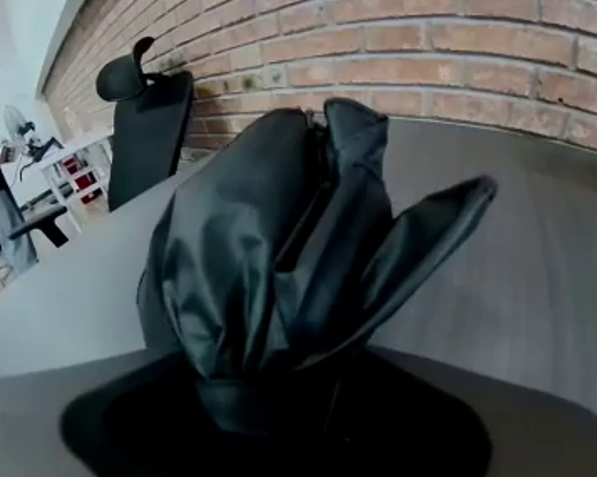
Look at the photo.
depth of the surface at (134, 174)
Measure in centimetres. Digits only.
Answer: 69.7
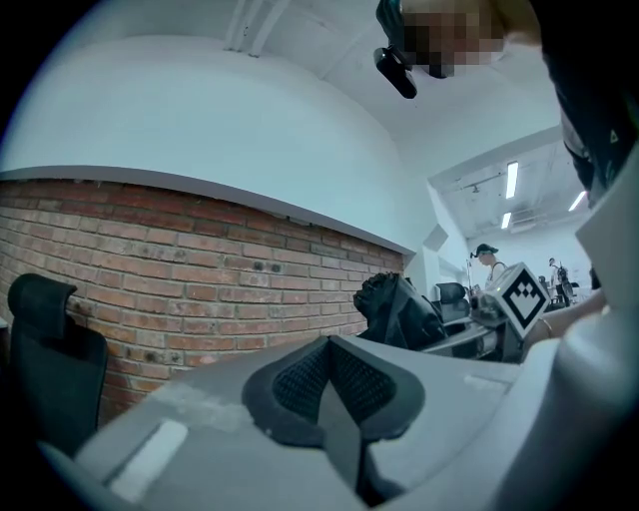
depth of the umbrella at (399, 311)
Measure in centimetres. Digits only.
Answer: 16.9
